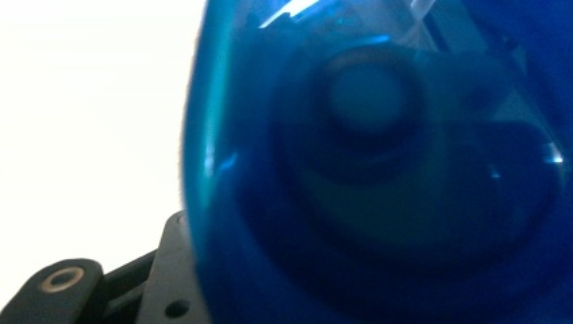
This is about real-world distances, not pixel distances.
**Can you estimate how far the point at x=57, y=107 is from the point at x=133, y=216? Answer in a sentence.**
Measured point to point, the point at x=133, y=216 and the point at x=57, y=107 are 10 cm apart.

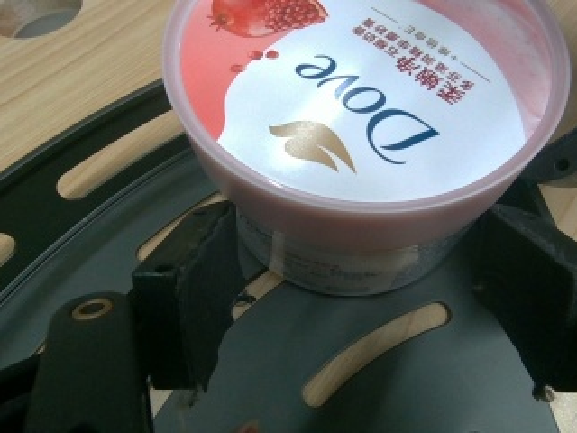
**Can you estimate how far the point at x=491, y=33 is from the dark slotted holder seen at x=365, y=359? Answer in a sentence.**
Measured point to point, the dark slotted holder seen at x=365, y=359 and the point at x=491, y=33 are 10 cm apart.

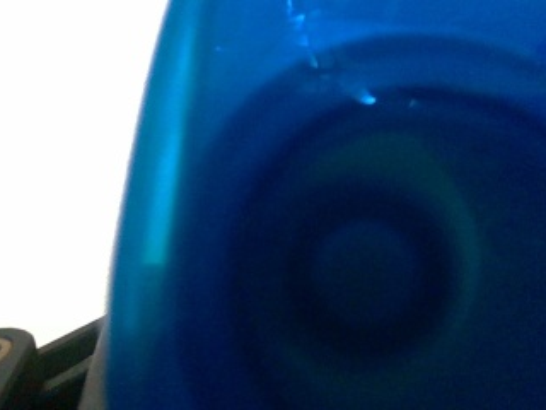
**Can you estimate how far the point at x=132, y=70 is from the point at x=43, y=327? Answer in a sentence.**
Measured point to point, the point at x=43, y=327 and the point at x=132, y=70 are 13 cm apart.

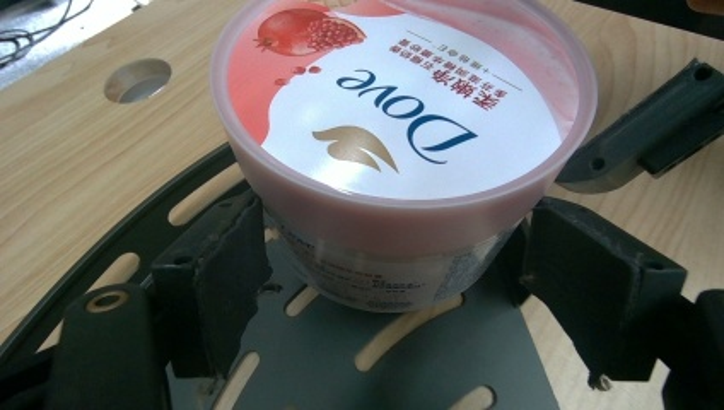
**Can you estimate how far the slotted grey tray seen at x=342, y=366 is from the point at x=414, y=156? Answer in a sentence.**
Measured point to point, the point at x=414, y=156 and the slotted grey tray seen at x=342, y=366 are 12 cm apart.

